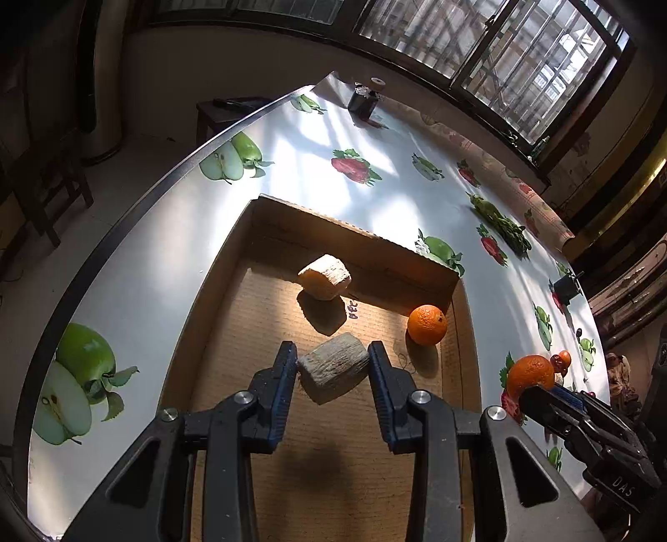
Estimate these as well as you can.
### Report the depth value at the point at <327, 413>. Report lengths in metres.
0.153

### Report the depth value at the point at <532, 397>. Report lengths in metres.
0.105

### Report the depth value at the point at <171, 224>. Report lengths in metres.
0.168

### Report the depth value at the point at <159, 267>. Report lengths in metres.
0.154

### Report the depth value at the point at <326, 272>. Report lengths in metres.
0.180

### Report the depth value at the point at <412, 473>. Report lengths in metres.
0.145

